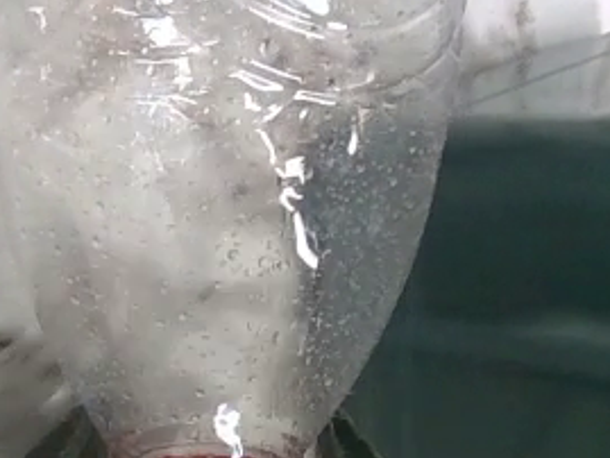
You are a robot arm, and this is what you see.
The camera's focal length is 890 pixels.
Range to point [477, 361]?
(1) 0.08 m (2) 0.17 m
2
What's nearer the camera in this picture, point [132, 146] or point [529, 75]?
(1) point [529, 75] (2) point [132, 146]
2
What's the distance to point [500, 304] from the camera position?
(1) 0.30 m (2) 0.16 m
2
